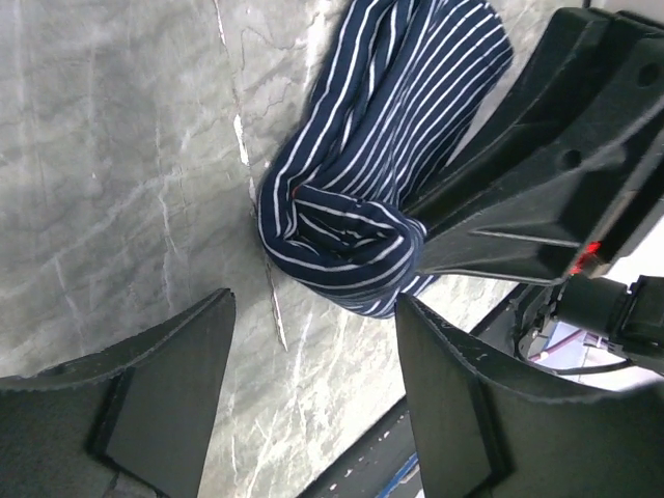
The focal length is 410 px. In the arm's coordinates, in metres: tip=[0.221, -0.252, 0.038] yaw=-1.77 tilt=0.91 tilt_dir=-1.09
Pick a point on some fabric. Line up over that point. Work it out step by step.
Fabric: at (411, 67)
Going straight down, the gripper lands at: (309, 297)
Gap right in the image ~ 0.068 m
Gap up in the image ~ 0.083 m
Image right, in the arm's axes = (cos(yaw), sin(yaw)) = (cos(-1.77), sin(-1.77)) = (-0.198, -0.980)
Image up, in the arm's axes = (-sin(yaw), cos(yaw)) = (0.980, -0.198)
Move = gap right * image right + gap up * image up = 0.068 * (-0.198, -0.980) + 0.083 * (0.980, -0.198) = (0.068, -0.083) m
Goal = tip + move = (0.221, -0.252) + (0.068, -0.083) = (0.289, -0.335) m
Length of the move = sqrt(0.068**2 + (-0.083)**2) = 0.107 m
Lined up before the move (within 0.02 m)? 0.107 >= 0.02, so no
